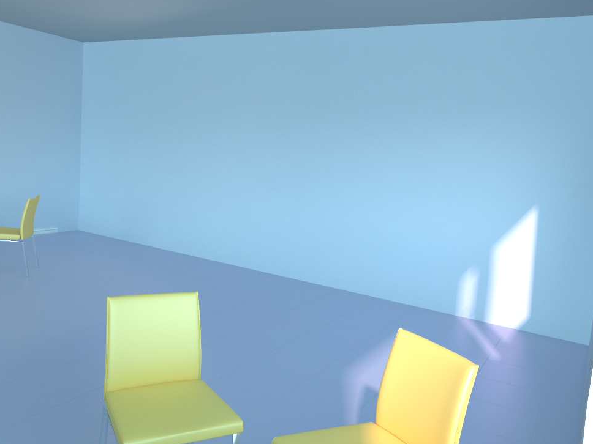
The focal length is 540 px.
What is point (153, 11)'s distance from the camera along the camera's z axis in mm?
5139

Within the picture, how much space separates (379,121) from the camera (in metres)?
5.03

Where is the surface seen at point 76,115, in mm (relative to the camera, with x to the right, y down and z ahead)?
(-2910, -1408, 7164)

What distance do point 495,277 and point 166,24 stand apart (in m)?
4.08

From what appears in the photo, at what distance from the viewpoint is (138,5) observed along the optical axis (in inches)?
195

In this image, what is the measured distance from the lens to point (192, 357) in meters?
2.08

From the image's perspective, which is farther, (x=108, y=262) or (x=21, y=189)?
(x=21, y=189)

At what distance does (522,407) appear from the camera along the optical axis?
2.95m

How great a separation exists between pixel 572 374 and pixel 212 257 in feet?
12.5

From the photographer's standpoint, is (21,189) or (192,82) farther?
(21,189)

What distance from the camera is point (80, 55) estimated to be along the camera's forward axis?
709 centimetres

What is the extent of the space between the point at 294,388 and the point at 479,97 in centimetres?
300

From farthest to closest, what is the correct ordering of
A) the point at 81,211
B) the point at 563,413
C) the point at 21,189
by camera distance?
the point at 81,211 > the point at 21,189 > the point at 563,413

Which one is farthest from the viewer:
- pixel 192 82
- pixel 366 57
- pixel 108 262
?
pixel 192 82

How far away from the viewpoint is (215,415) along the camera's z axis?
1.80m

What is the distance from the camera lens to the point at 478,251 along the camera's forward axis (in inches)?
179

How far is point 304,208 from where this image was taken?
213 inches

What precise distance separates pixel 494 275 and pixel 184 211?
3494 mm

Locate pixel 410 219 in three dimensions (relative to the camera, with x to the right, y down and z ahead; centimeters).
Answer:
(101, -2, 484)

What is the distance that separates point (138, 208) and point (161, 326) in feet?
16.2

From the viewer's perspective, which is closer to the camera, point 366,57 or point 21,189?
point 366,57

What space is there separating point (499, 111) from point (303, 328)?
2.42 meters

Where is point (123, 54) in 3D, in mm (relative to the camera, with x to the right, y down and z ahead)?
(-2152, -2090, 6729)
